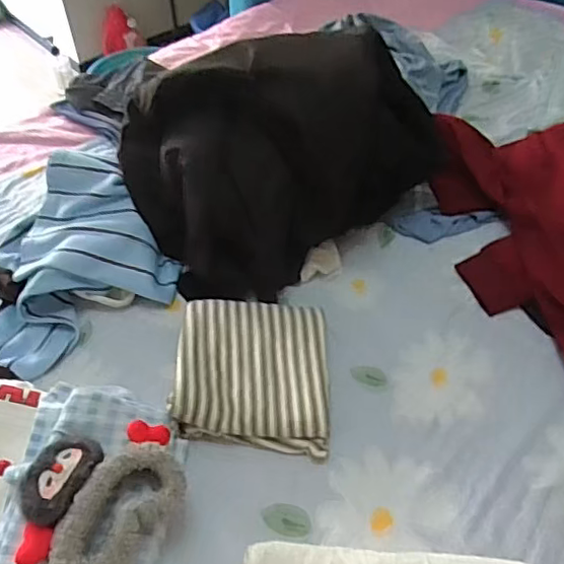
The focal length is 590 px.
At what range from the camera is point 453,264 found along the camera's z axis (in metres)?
0.942

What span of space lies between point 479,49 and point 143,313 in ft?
3.471

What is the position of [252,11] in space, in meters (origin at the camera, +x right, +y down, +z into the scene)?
(-0.074, -0.666, 1.451)

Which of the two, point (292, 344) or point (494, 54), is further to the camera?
point (494, 54)

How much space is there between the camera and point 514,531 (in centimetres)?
67.3

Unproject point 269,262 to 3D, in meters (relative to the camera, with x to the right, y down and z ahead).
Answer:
(-0.018, -0.028, 0.846)

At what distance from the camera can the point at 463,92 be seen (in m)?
1.253

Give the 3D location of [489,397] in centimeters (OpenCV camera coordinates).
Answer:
(27.7, 15.4, 78.6)

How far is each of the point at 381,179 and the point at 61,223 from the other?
48.6 centimetres

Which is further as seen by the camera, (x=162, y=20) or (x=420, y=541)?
(x=162, y=20)

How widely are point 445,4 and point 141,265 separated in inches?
46.98

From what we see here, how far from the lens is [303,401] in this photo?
723 millimetres

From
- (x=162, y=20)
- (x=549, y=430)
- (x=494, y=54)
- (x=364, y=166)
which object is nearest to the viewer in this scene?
(x=549, y=430)

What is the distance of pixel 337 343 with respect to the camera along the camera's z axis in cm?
84.0

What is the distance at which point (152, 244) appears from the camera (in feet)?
2.888

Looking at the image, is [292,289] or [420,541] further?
[292,289]

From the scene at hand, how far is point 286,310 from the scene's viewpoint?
0.829 meters

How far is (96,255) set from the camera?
837 mm

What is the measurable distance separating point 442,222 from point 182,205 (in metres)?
0.441

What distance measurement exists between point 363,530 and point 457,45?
3.870 feet

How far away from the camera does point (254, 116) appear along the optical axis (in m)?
0.784

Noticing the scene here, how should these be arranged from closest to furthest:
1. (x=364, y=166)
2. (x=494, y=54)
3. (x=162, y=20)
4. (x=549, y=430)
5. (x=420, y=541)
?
(x=420, y=541), (x=549, y=430), (x=364, y=166), (x=494, y=54), (x=162, y=20)

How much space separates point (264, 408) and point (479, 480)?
10.83 inches
